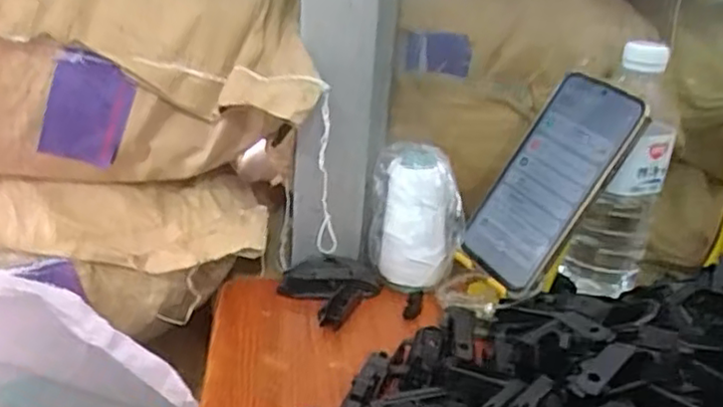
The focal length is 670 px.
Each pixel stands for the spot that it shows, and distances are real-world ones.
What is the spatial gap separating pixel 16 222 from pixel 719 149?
67.0 cm

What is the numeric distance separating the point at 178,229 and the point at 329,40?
198 millimetres

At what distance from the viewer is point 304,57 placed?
0.503 metres

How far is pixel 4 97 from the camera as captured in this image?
47.2 cm

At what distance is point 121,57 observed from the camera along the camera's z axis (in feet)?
1.542

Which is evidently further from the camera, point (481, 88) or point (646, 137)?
point (481, 88)

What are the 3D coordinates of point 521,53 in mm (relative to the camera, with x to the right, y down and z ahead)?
(144, -135, 598)

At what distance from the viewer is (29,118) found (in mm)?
487

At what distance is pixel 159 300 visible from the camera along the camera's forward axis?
0.571 meters

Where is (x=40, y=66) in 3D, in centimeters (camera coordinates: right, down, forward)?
(-22.6, -9.7, 47.1)

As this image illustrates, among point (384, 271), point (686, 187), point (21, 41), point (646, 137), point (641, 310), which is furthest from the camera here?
point (686, 187)

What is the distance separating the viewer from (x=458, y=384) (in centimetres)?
41.9

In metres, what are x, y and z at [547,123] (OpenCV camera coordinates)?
(0.143, -0.061, 0.514)

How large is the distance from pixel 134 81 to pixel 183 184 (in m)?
0.137

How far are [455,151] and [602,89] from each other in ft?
0.521

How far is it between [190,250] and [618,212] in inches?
13.33

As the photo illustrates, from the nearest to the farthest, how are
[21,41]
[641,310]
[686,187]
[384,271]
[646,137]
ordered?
[641,310]
[21,41]
[646,137]
[384,271]
[686,187]

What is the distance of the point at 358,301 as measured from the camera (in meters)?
0.529

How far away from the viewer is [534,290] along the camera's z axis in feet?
1.603

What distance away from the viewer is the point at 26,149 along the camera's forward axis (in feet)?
1.662

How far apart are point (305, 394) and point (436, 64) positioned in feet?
0.986

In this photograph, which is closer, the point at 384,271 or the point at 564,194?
the point at 564,194
